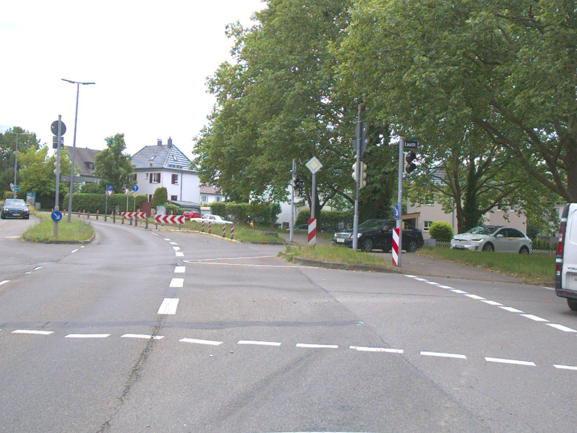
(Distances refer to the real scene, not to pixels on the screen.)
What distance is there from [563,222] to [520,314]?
5.83 ft

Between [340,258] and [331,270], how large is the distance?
3.06 feet

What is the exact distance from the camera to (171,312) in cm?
884

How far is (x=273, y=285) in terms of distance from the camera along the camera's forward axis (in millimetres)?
11982

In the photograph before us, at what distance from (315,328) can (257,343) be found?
1.18m

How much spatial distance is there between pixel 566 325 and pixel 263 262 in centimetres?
970

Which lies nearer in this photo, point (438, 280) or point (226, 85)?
point (438, 280)

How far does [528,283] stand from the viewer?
51.1ft

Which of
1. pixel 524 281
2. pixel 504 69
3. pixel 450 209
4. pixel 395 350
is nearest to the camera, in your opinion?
pixel 395 350

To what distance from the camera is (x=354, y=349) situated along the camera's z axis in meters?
6.69

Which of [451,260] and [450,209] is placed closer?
[451,260]

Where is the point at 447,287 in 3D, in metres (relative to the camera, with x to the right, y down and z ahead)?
(3.47, 1.47, 13.00)

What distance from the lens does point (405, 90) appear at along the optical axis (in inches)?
769

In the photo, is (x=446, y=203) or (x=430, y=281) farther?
(x=446, y=203)

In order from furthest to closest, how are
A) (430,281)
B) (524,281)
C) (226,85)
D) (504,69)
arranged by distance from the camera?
(226,85)
(504,69)
(524,281)
(430,281)

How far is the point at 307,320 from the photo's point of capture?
8.33m

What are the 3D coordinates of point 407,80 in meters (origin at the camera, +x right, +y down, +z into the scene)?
(3.50, -3.80, 17.46)

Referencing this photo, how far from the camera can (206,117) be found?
175 ft

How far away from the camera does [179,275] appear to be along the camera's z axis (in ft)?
45.8

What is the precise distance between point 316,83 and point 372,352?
28.3m

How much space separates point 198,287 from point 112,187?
66.6 meters

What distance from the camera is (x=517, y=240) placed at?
30.4 m

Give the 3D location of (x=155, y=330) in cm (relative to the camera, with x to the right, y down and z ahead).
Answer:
(-167, 136, 758)
